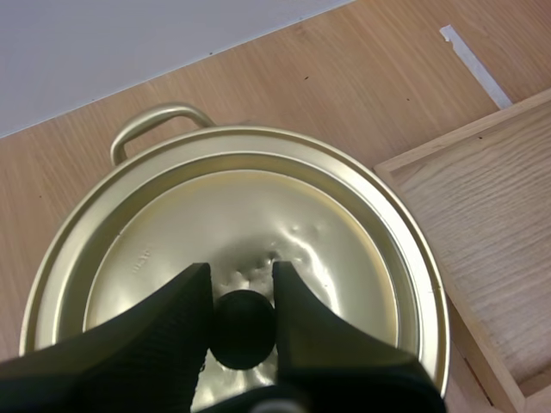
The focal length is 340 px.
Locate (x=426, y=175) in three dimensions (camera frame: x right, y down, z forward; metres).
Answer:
(0.101, -0.021, 0.233)

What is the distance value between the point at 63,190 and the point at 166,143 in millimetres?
130

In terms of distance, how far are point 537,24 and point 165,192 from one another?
33.2cm

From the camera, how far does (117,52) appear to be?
263 mm

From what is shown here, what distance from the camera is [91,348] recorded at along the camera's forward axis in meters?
0.063

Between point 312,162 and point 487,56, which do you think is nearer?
point 312,162

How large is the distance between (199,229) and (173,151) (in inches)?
1.55

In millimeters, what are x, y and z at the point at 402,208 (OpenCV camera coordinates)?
(57, 1, 158)

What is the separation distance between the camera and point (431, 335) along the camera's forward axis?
14.3 cm

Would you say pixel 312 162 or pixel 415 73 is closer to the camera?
pixel 312 162

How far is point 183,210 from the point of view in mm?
157

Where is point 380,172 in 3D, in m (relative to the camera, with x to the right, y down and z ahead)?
(0.064, -0.021, 0.217)

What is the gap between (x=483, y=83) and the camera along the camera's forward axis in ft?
0.871

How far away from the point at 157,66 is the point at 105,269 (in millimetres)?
183

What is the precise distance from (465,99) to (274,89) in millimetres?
151

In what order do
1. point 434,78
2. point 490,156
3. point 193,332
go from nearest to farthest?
1. point 193,332
2. point 490,156
3. point 434,78

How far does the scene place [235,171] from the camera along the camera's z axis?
16.2 cm

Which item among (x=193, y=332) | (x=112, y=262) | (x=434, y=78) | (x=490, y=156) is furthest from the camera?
(x=434, y=78)

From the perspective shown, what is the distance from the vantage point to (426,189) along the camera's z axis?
0.230 meters

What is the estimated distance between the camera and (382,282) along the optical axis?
0.153 m

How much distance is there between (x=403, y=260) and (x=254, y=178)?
7.9 centimetres

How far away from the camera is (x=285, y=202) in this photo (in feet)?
0.522

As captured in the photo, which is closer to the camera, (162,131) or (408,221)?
(408,221)
